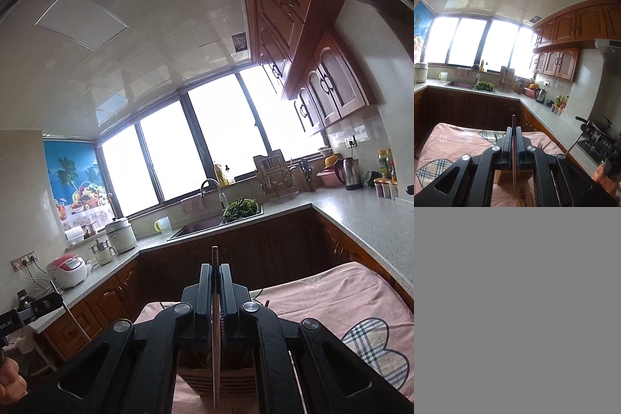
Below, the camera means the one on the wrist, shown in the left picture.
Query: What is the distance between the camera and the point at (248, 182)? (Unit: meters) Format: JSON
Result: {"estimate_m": 1.81}
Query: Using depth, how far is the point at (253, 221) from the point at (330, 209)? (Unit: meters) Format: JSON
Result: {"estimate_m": 0.55}
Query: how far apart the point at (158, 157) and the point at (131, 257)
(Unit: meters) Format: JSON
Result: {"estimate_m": 1.26}
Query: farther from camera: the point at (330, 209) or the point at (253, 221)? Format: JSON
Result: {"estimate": "point at (253, 221)"}
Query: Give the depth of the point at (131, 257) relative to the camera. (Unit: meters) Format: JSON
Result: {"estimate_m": 1.48}
